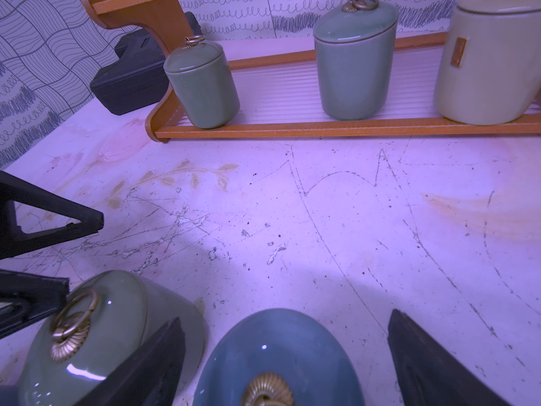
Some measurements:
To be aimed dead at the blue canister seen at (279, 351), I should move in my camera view down.
